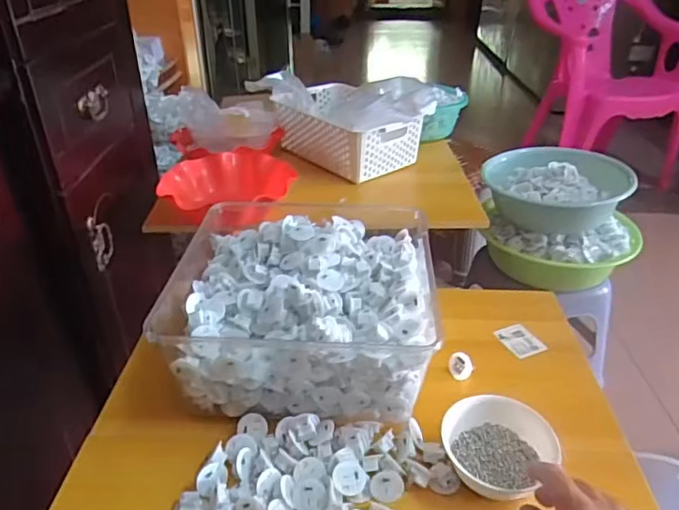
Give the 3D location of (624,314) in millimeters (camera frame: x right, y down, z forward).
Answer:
(1025, 214, 1978)

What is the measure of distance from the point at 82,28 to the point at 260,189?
0.364 m

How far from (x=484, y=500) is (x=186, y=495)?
297 mm

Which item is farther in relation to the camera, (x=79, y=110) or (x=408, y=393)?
(x=79, y=110)

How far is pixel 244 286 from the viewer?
66.8 centimetres

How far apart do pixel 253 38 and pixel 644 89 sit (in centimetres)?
156.1

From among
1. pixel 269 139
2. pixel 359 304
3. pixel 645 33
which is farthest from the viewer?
pixel 645 33

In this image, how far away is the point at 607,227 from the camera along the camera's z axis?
111.4cm

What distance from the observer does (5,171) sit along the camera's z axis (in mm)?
653

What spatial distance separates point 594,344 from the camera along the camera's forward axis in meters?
1.276

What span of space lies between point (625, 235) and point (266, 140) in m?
0.740

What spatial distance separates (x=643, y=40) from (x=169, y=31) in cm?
196.0

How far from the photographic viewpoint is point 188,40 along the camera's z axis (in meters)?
1.673

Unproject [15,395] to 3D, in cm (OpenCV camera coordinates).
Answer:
(-41.9, 18.1, 71.1)

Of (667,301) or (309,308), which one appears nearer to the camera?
(309,308)

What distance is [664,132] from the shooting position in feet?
6.746

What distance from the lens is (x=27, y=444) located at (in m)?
0.735

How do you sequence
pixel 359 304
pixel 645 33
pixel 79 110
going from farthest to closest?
pixel 645 33 → pixel 79 110 → pixel 359 304

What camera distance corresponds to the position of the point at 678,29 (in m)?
1.863

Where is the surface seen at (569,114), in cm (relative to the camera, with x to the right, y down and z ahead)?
(80.8, -49.2, 192.8)

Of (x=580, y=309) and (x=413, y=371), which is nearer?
(x=413, y=371)

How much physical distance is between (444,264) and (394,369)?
1.108 m

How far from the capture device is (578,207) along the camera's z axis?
3.576ft
